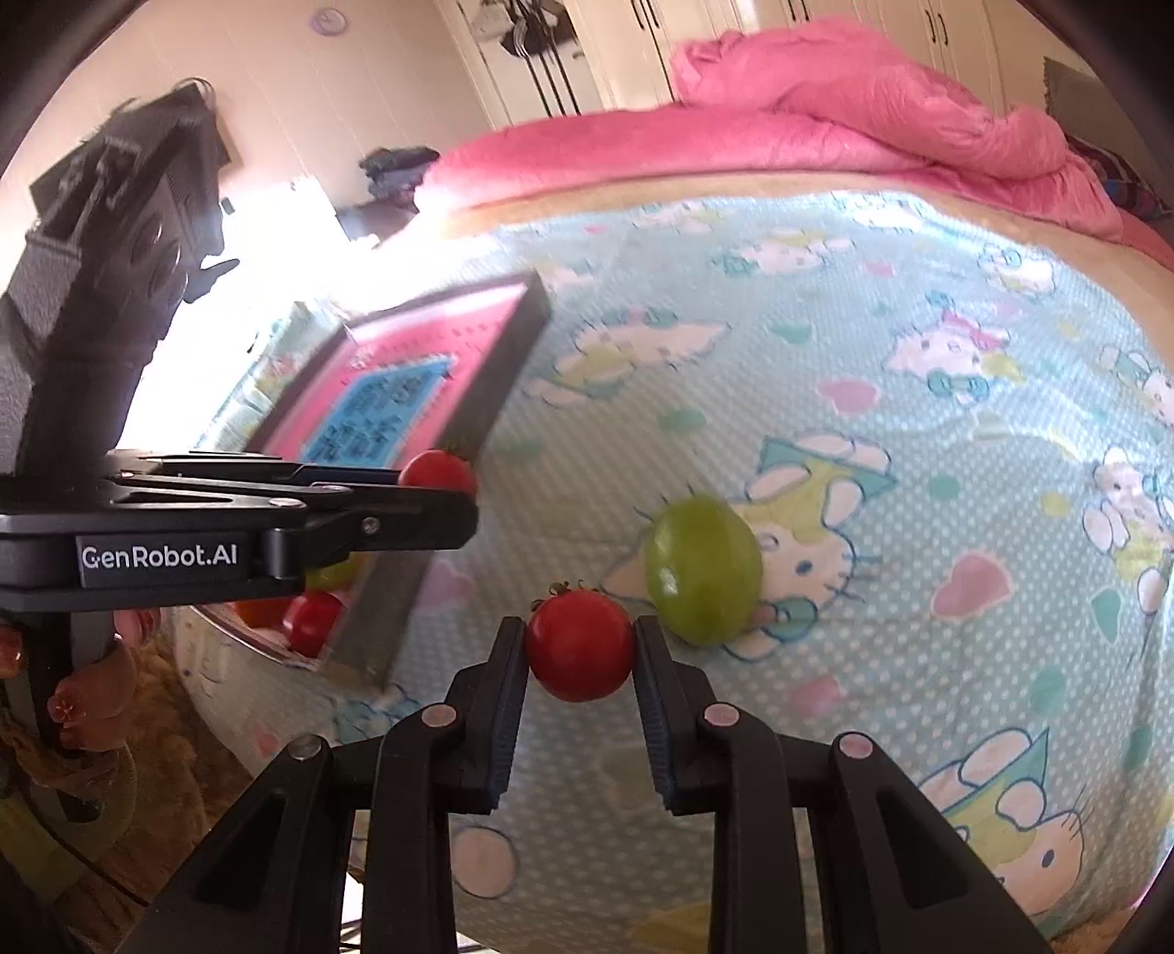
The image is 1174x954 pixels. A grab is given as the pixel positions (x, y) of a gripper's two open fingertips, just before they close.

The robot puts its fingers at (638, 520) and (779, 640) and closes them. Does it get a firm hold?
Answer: Yes

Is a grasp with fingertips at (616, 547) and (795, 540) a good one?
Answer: Yes

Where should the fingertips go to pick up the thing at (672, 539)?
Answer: [[622, 585], [788, 567]]

